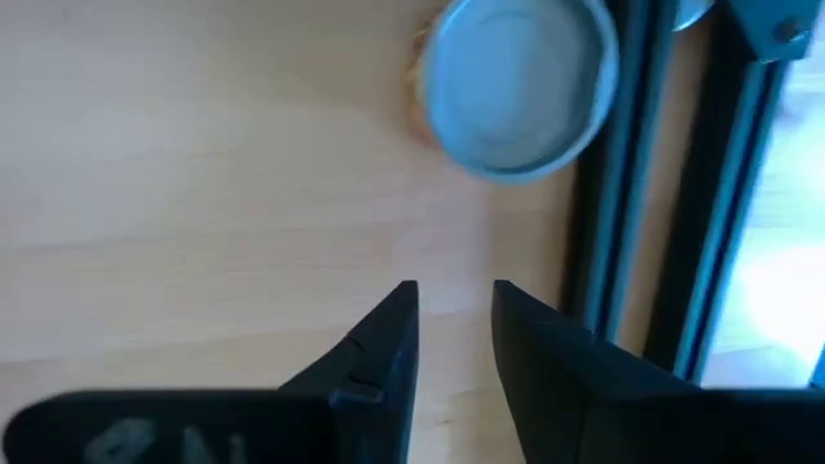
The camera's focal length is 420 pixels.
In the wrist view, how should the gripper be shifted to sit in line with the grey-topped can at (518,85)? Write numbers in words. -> right: two centimetres, up: five centimetres
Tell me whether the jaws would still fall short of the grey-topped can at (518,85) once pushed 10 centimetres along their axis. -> no
